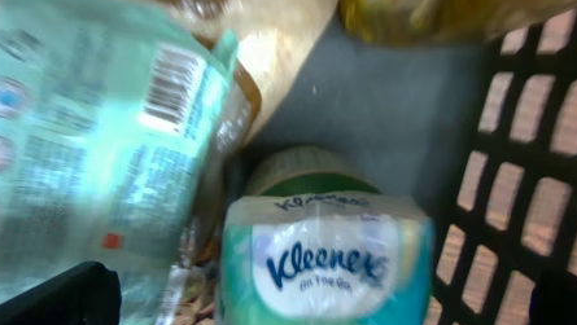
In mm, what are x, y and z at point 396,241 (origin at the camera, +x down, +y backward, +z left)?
(19, -99, -26)

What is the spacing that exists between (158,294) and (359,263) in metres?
0.098

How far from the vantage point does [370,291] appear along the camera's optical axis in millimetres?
101

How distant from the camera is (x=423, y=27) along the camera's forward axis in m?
0.135

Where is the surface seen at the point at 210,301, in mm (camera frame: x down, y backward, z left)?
(65, -204, 36)

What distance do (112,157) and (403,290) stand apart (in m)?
0.106

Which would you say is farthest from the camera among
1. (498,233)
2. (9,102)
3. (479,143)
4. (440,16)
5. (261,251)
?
(479,143)

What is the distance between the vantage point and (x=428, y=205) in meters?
0.213

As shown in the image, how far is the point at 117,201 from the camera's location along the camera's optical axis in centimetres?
15.4

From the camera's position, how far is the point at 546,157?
0.478 feet

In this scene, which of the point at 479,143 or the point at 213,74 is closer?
the point at 213,74

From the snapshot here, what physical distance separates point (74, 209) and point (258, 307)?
0.086 m

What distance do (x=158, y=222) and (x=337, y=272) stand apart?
0.082m

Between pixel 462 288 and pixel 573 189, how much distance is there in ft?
0.230

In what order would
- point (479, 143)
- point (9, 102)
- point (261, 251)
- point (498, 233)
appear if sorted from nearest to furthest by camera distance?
point (261, 251) → point (9, 102) → point (498, 233) → point (479, 143)

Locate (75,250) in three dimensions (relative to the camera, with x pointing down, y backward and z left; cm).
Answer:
(3.1, -15.4, 7.4)

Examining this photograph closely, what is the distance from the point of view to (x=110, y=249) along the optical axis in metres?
0.157

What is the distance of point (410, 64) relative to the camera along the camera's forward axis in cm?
19.7

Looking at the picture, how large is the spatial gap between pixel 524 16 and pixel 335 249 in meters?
0.077

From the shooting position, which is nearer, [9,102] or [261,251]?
[261,251]

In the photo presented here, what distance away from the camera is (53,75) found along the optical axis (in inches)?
5.59

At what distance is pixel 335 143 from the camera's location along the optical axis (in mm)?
205

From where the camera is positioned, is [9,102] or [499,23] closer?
[499,23]
